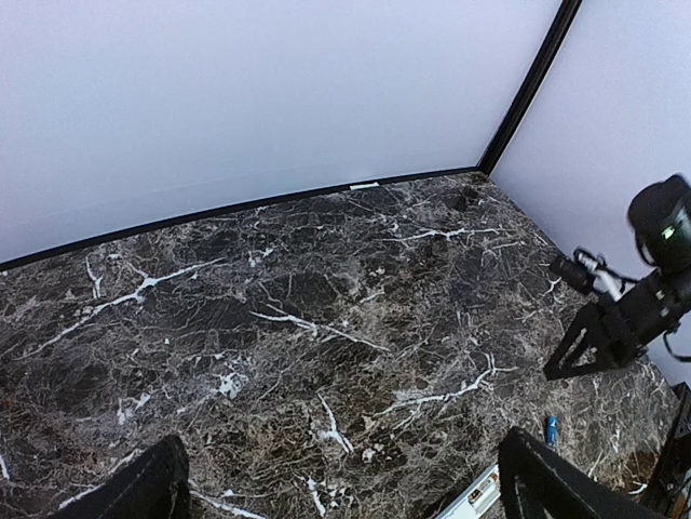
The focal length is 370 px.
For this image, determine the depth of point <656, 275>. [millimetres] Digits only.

255

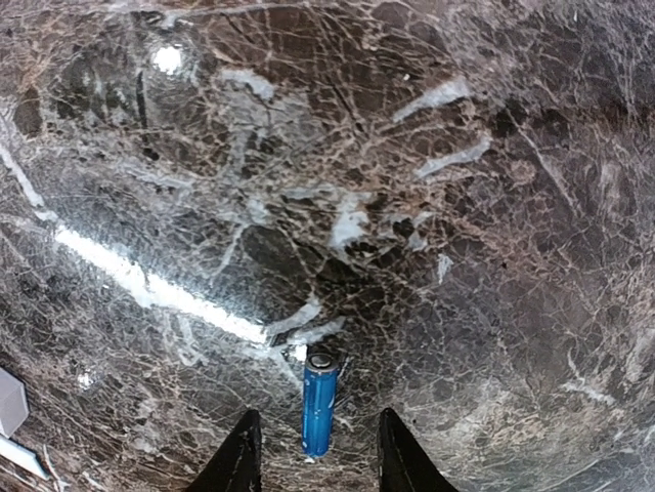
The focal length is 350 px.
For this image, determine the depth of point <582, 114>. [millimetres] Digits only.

80

